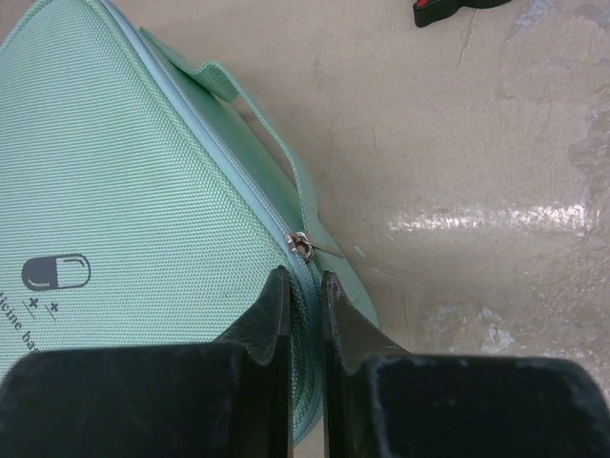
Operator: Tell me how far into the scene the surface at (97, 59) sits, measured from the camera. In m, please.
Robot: Approximately 0.162 meters.
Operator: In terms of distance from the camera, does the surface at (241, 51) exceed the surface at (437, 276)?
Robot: Yep.
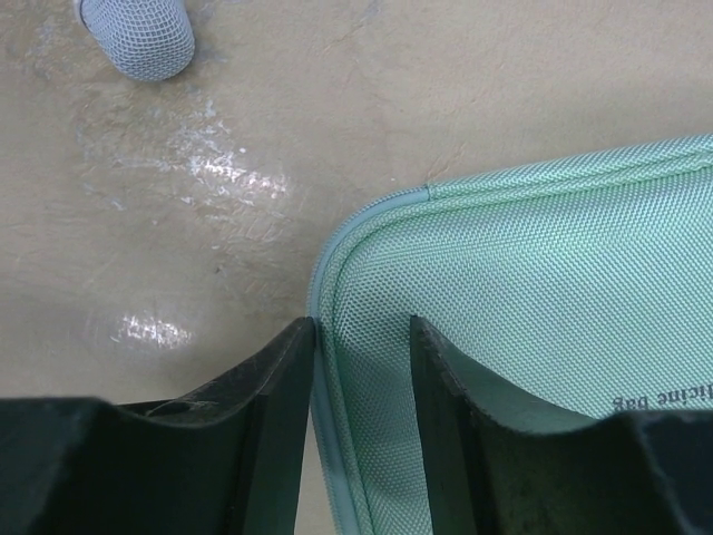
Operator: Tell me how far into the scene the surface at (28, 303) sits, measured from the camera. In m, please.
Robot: Approximately 0.240 meters.
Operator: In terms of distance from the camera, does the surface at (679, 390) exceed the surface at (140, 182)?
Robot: Nope.
